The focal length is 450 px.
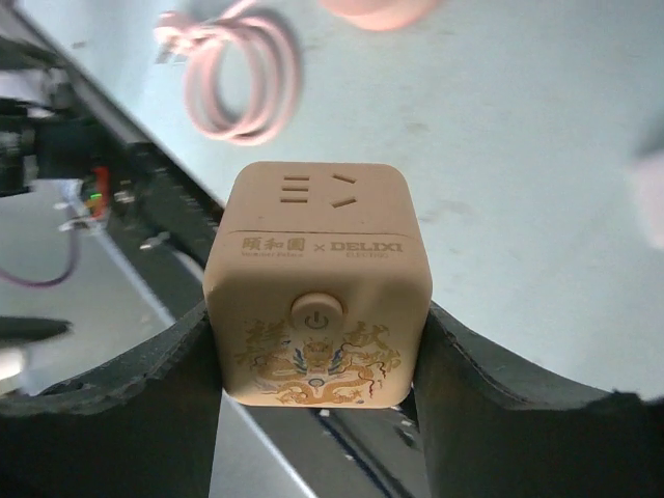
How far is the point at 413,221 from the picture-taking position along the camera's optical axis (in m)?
0.120

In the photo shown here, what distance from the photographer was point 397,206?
0.405 feet

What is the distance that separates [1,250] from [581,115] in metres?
0.776

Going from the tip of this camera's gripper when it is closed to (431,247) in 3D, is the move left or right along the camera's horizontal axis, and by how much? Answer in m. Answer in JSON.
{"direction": "right", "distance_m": 0.068}

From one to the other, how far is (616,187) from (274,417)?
0.298 m

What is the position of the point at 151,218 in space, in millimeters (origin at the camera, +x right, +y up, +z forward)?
(-181, 31, 443)

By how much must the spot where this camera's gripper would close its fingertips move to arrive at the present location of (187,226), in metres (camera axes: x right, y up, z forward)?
(-0.131, 0.039, 0.267)

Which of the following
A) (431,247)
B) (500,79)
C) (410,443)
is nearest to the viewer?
(500,79)

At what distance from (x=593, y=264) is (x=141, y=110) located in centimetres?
40.8

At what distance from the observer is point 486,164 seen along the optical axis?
0.262 m

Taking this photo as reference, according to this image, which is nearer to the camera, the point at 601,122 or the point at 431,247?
the point at 601,122

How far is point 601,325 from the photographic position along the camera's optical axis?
0.784 ft

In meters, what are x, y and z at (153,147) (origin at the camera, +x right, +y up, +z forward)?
(-0.176, 0.100, 0.434)

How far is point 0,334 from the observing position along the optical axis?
5.74 inches

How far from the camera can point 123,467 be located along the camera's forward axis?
7.0 centimetres

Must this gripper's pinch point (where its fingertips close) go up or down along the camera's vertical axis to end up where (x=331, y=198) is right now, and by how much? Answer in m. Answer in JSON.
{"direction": "up", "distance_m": 0.032}

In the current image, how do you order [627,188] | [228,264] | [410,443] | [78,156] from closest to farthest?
[228,264] < [627,188] < [410,443] < [78,156]

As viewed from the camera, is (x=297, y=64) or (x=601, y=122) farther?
(x=297, y=64)

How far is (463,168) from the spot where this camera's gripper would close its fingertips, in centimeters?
16.0

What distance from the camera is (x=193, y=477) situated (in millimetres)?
105

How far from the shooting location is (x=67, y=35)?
0.494 meters

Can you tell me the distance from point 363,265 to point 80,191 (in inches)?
19.78

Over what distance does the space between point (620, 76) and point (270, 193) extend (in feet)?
0.650

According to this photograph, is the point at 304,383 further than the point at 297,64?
No

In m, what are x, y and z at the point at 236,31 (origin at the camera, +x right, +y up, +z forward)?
(-0.075, 0.169, 0.345)

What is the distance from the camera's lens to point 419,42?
27.4 cm

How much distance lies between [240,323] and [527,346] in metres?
0.208
